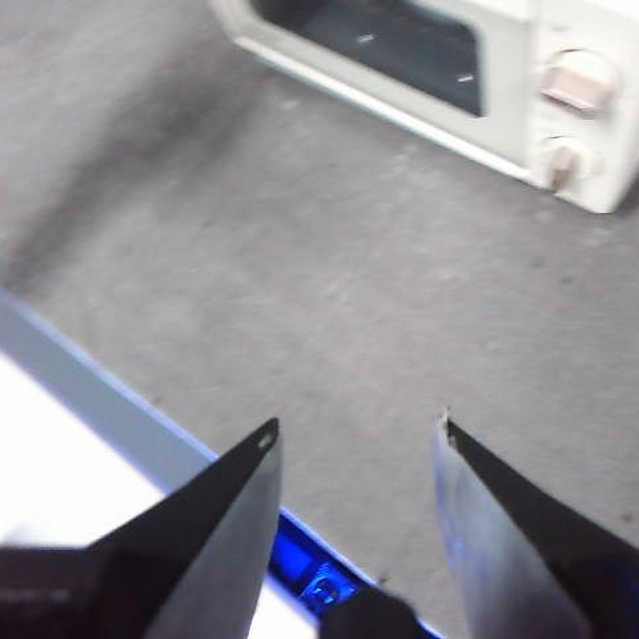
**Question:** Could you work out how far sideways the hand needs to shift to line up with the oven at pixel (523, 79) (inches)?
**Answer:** 3.9 right

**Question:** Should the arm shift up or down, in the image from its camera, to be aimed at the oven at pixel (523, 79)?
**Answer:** up

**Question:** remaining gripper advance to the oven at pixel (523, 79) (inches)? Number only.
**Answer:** 10.6

